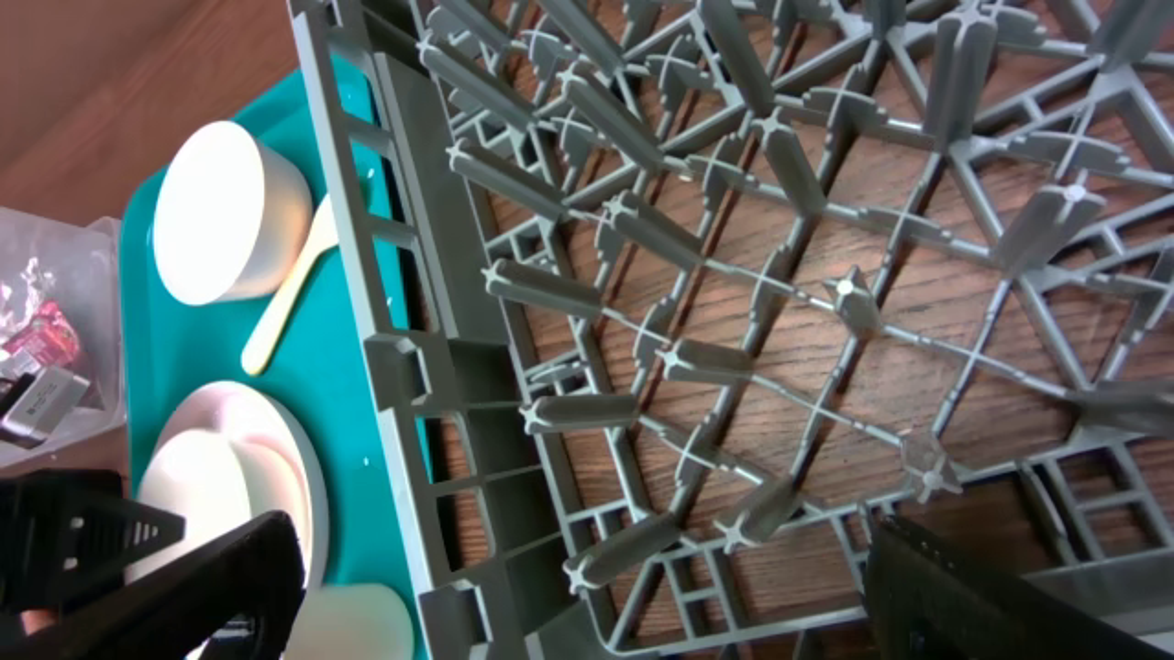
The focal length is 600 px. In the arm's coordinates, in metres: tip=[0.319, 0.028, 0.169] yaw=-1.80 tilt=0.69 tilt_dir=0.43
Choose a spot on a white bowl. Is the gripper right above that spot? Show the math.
White bowl: pixel (233, 209)
Spot straight below the gripper: (770, 447)
Error right in the picture: about -0.313 m
Error up in the picture: about 0.132 m
Picture right, in the arm's axes = (cos(yaw), sin(yaw)) = (cos(-1.80), sin(-1.80)) = (-0.227, -0.974)
Picture up, in the arm's axes = (-sin(yaw), cos(yaw)) = (0.974, -0.227)
Move = error right * picture right + error up * picture up = -0.313 * (-0.227, -0.974) + 0.132 * (0.974, -0.227) = (0.200, 0.275) m
Target = tip + move = (0.319, 0.028) + (0.200, 0.275) = (0.519, 0.303) m
Length of the move = sqrt(0.200^2 + 0.275^2) = 0.340 m
Lined up (within 0.02 m)? 0.340 >= 0.02, so no
